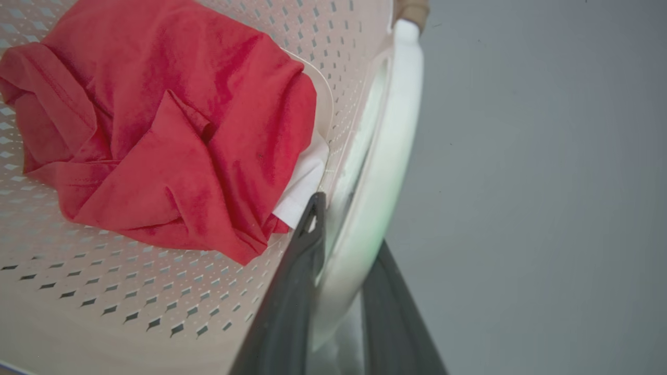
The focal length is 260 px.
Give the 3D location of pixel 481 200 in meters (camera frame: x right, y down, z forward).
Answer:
(0.244, 0.025, 0.422)

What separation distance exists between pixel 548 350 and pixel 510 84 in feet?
1.46

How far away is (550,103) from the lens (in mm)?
432

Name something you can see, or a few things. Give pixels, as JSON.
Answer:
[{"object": "white cloth", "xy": [301, 187]}]

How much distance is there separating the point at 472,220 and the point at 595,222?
8.38 inches

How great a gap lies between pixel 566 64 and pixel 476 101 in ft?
0.59

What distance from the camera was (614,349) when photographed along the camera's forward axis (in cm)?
40.0

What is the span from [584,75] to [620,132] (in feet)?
0.39

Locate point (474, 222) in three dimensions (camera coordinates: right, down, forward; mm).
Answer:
(231, 60, 420)

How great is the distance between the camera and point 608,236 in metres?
0.41

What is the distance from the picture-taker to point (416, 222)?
418 mm

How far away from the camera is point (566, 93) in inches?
17.02

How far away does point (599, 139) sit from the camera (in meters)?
0.43

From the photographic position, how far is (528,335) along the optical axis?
0.41m

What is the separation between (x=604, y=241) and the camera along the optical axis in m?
0.41
